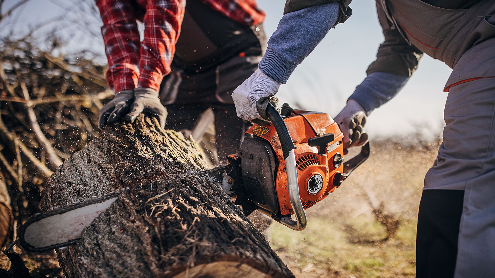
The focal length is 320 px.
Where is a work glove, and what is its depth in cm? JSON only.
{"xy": [255, 97], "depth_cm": 70.3}
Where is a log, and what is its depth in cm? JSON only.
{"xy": [155, 211], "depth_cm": 57.2}
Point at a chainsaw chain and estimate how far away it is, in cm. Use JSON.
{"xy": [58, 212], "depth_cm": 59.2}
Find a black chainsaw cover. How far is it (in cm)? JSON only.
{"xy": [259, 172], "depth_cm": 75.3}
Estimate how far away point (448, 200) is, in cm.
58.1
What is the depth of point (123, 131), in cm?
85.5
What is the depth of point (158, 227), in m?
0.54
